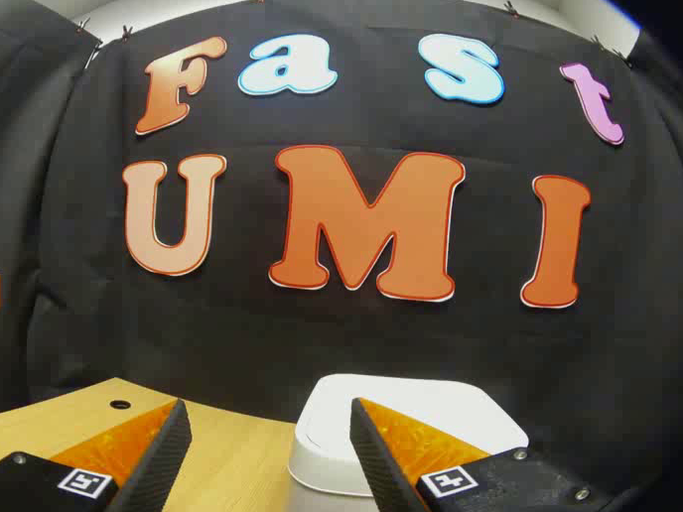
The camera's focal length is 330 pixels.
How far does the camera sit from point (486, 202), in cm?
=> 56.7 cm.
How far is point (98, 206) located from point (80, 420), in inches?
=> 23.7 in.
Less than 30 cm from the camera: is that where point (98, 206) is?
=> No.
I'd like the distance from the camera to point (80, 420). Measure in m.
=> 0.430 m.
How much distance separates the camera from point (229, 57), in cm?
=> 60.7 cm.
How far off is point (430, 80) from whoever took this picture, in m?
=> 0.567 m.
